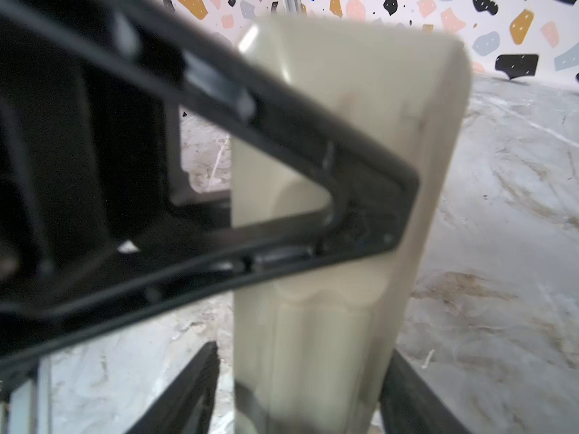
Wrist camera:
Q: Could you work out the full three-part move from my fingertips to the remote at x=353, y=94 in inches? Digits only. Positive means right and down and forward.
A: (+0.4, -3.4, -0.6)
